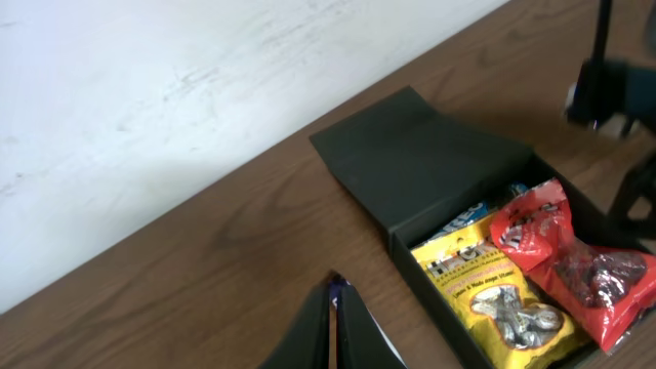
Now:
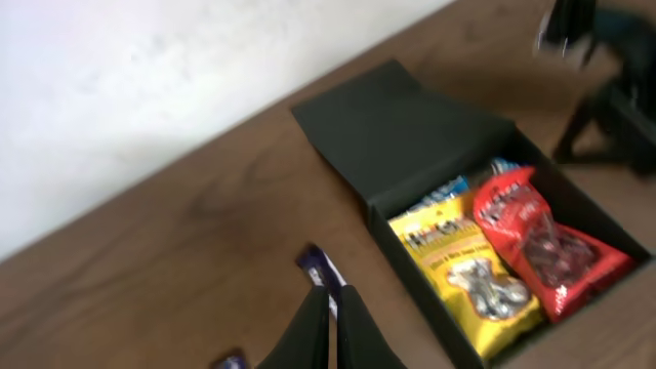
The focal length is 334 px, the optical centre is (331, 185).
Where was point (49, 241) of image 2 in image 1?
[84, 270]
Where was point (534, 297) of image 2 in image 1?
[566, 323]
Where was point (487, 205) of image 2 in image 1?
[508, 229]
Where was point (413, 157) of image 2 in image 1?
[432, 184]
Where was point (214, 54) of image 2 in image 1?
[238, 90]
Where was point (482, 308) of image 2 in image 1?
[509, 336]
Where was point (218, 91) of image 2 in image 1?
[241, 124]
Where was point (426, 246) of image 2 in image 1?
[448, 273]
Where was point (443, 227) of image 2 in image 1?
[464, 253]
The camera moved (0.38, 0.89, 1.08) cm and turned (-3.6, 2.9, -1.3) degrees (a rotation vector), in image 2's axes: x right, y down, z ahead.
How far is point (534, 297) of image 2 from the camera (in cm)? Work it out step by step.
In image 1: (566, 323)
Lens distortion: small
Without the rotation = (566, 323) rotated by (3.6, -2.9, 1.3) degrees = (534, 300)
Disparity in y = 300 - 297 = 3 px, too small to triangulate
Depth ≈ 32.0 cm
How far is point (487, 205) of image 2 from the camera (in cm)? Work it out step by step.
In image 1: (508, 229)
Lens distortion: small
Without the rotation = (508, 229) rotated by (3.6, -2.9, 1.3) degrees = (485, 211)
Disparity in y = 211 - 205 = 6 px, too small to triangulate
Depth ≈ 36.2 cm
